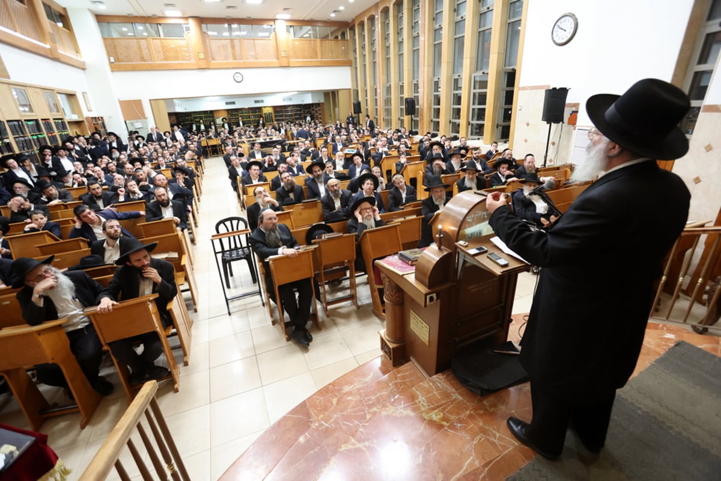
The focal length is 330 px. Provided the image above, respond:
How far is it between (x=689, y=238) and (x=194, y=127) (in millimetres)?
20974

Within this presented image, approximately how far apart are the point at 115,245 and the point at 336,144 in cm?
772

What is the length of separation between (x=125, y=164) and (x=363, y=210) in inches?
296

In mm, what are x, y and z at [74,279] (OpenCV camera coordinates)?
(-2580, 355, 2973)

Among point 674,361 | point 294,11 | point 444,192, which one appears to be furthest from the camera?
point 294,11

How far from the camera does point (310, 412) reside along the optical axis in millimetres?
2393

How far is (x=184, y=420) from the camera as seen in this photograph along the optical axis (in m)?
2.66

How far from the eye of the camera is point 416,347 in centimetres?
236

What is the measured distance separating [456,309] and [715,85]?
4.37m

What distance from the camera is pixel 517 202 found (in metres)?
4.68

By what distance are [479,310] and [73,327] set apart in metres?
3.36

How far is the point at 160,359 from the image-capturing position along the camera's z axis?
11.0ft

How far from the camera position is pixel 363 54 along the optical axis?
17828 mm

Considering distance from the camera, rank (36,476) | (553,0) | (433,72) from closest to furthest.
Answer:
(36,476), (553,0), (433,72)

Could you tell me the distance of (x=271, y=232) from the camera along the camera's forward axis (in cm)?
382

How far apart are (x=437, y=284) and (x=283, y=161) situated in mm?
7673

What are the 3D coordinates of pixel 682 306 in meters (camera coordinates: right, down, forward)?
(3.51, 0.72, 3.59)

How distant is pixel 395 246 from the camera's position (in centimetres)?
390

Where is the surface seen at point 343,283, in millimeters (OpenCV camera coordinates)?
(-229, 595, 4562)

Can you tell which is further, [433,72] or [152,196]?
[433,72]

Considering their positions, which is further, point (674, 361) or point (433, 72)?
point (433, 72)

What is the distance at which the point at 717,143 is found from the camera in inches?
147
